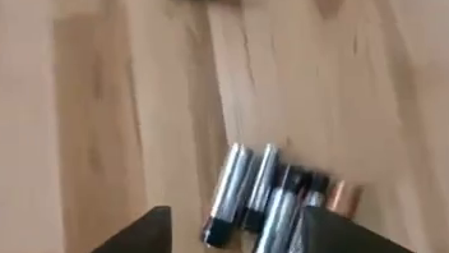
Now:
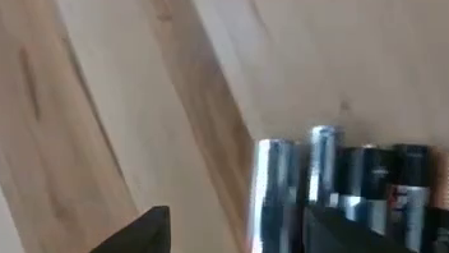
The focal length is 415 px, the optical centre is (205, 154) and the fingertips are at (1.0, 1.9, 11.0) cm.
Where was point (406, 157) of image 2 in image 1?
[312, 174]
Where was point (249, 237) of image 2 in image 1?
[212, 201]
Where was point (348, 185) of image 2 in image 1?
[278, 182]
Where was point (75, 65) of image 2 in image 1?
[131, 79]
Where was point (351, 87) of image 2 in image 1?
[293, 126]
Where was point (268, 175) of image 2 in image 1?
[233, 168]
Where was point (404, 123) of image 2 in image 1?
[318, 156]
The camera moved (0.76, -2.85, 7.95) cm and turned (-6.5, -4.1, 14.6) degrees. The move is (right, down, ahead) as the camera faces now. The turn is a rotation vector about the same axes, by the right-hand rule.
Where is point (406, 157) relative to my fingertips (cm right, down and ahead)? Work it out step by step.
Match in image 1: (312, 174)
Lens distortion: small
Corrected for the turn = (312, 174) rotated by (6.5, 4.1, -14.6) degrees = (340, 95)
Disparity in x = 340 - 406 = -66 px
Pixels from centre = 340 - 205 = 135 px
Depth = (focal length × move right - pixels from centre × move ahead) / disparity = (415 × 0.76 - 135 × 7.95) / (-66) = (315.4 - 1073.25) / (-66) = -757.85 / (-66) = 11.5 cm
Right of the camera = (x - centre x) × depth / focal length = (406 - 205) × 11.5 / 415 = 5.6 cm
Down from the camera = (y - centre y) × depth / focal length = (157 - 154) × 11.5 / 415 = 0.1 cm
From the fingertips = (right, down, depth) - fingertips = (5.6, 0.1, 11.5) - (1.0, 1.9, 11.0) = (4.6, -1.8, 0.5) cm
Would the fingertips close on that exact spot? maybe
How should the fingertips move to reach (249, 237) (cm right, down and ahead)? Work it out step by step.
Match in image 1: (212, 201)
Lens distortion: small
Corrected for the turn = (212, 201) rotated by (6.5, 4.1, -14.6) degrees = (247, 147)
Disparity in y = 147 - 237 = -90 px
Pixels from centre = 147 - 154 = -7 px
Depth = (focal length × move down - pixels from centre × move ahead) / disparity = (415 × (-2.85) - (-7) × 7.95) / (-90) = (-1182.75 - (-55.65)) / (-90) = -1127.1 / (-90) = 12.5 cm
Right of the camera = (x - centre x) × depth / focal length = (249 - 205) × 12.5 / 415 = 1.3 cm
Down from the camera = (y - centre y) × depth / focal length = (237 - 154) × 12.5 / 415 = 2.5 cm
From the fingertips = (right, down, depth) - fingertips = (1.3, 2.5, 12.5) - (1.0, 1.9, 11.0) = (0.3, 0.6, 1.5) cm
Would the fingertips close on that exact spot? maybe
